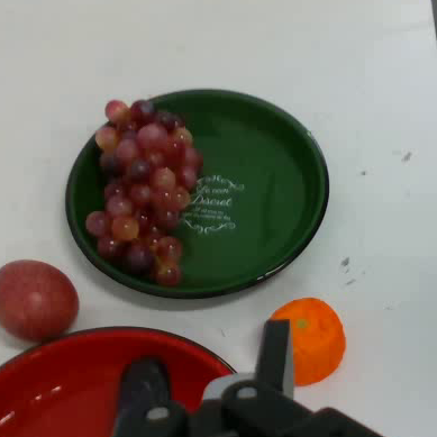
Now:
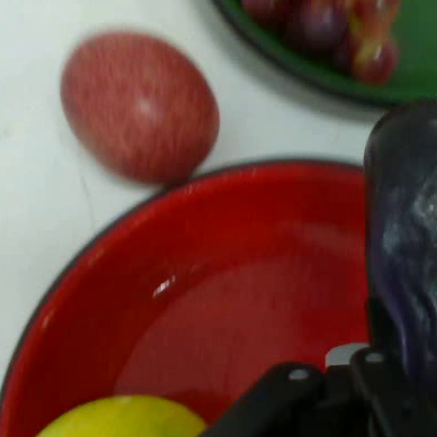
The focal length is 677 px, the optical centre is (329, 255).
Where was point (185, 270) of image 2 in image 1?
[51, 397]
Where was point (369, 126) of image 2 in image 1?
[168, 313]
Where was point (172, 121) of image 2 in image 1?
[51, 304]
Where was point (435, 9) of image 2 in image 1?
[208, 254]
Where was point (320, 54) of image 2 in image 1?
[139, 273]
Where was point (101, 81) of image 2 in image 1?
[14, 283]
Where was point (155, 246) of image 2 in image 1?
[33, 380]
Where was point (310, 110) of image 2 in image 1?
[135, 306]
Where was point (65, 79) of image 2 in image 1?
out of view
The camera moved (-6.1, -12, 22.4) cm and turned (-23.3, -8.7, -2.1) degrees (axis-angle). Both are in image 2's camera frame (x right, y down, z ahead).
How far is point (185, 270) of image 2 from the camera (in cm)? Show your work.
In image 1: (51, 397)
Lens distortion: small
Without the rotation = (51, 397) rotated by (23.3, 8.7, 2.1) degrees = (166, 109)
Parallax in y = 109 - 270 = -161 px
Pixels from centre = 109 - 255 = -146 px
Depth = (focal length × move down - pixels from centre × move ahead) / parallax = (677 × (-12) - (-146) × 22.4) / (-161) = (-8124 - (-3270.4)) / (-161) = -4853.6 / (-161) = 30.1 cm
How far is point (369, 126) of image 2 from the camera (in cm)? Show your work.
In image 1: (168, 313)
Lens distortion: small
Without the rotation = (168, 313) rotated by (23.3, 8.7, 2.1) degrees = (273, 27)
Parallax in y = 27 - 126 = -99 px
Pixels from centre = 27 - 255 = -228 px
Depth = (focal length × move down - pixels from centre × move ahead) / parallax = (677 × (-12) - (-228) × 22.4) / (-99) = (-8124 - (-5107.2)) / (-99) = -3016.8 / (-99) = 30.5 cm
